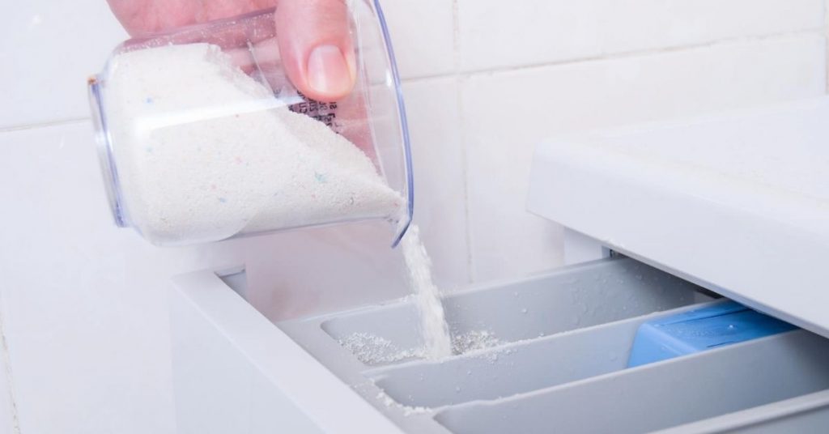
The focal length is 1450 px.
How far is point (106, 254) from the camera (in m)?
0.532
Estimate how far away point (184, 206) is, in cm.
41.7
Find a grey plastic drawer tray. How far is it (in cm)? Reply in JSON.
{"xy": [516, 308], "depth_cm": 48.9}
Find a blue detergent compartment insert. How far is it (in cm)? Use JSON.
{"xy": [700, 332], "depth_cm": 44.0}
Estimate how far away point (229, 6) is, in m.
0.492
